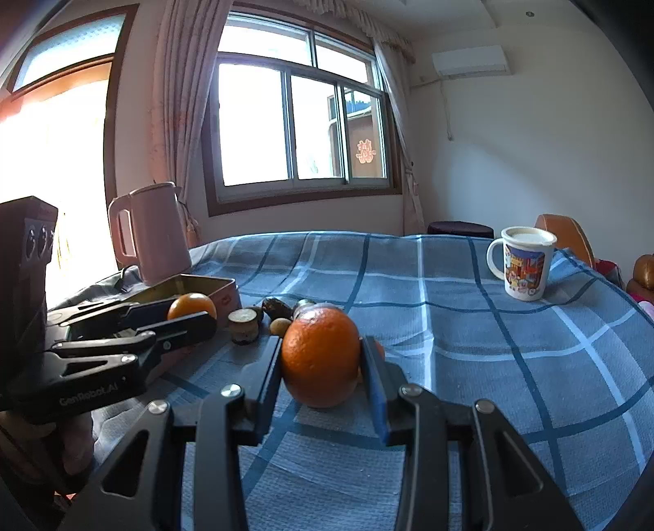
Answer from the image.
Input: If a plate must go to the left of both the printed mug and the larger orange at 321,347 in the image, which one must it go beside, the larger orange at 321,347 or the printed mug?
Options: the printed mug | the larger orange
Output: the larger orange
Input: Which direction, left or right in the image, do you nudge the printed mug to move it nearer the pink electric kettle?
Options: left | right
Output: left
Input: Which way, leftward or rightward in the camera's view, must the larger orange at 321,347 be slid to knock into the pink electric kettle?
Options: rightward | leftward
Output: leftward
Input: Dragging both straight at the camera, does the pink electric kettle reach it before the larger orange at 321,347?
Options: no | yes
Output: no
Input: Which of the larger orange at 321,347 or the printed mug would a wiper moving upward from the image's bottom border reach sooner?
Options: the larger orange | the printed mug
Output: the larger orange
